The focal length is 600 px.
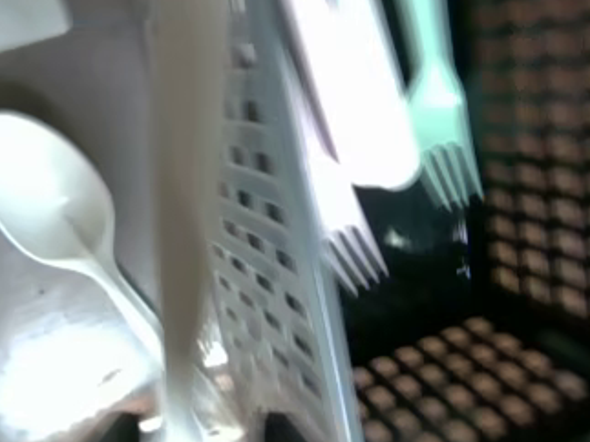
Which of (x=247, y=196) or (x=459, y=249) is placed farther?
(x=459, y=249)

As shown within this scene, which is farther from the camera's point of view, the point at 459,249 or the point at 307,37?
the point at 459,249

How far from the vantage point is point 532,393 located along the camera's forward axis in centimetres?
23.6

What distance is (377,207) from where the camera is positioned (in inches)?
10.08

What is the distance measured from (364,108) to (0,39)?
0.447 feet

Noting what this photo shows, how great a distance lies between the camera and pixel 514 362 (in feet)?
0.829

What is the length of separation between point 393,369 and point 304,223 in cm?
13.1

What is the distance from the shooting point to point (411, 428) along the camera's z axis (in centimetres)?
22.7

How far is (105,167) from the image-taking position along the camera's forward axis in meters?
0.210

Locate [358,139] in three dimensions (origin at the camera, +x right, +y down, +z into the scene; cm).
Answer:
(2.4, -3.2, 24.3)

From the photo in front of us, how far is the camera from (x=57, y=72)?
0.641 feet

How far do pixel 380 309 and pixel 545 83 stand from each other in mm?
109

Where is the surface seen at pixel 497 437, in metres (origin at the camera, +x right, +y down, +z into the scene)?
(0.069, 0.076, 0.219)

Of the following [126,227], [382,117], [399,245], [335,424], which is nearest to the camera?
[335,424]

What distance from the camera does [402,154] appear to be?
25.3cm

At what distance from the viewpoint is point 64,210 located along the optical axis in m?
0.206

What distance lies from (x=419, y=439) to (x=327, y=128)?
0.392 ft

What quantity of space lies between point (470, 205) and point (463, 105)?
43 millimetres

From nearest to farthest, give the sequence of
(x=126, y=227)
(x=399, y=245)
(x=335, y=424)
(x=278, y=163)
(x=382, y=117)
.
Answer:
(x=278, y=163) → (x=335, y=424) → (x=126, y=227) → (x=382, y=117) → (x=399, y=245)

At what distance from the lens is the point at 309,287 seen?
157 mm

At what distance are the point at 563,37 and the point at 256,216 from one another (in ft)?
0.403

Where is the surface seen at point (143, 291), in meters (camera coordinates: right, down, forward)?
(-0.059, 0.028, 0.226)

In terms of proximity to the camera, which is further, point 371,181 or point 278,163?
point 371,181
